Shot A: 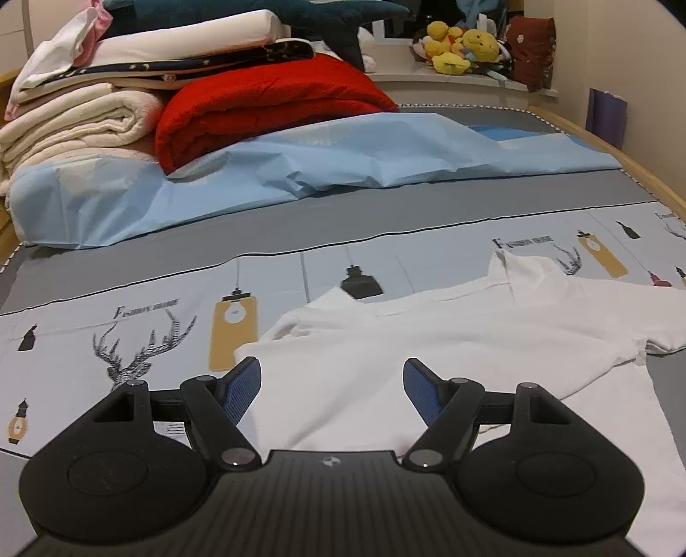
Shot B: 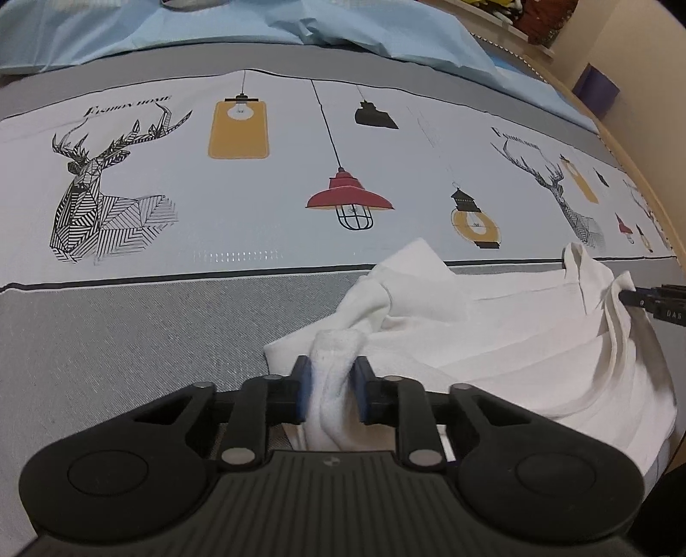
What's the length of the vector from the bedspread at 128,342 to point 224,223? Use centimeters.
11.8
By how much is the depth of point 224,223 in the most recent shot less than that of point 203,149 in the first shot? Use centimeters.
38.6
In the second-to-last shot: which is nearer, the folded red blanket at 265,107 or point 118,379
point 118,379
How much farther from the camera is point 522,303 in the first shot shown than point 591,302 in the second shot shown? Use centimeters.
7.9
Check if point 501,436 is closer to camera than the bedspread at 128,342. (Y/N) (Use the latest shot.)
Y
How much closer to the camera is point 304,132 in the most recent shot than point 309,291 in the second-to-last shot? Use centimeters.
11.0
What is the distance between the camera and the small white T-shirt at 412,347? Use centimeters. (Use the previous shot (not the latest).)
35.0
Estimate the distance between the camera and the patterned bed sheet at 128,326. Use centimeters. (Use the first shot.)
40.7
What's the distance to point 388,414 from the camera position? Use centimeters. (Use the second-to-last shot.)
29.5
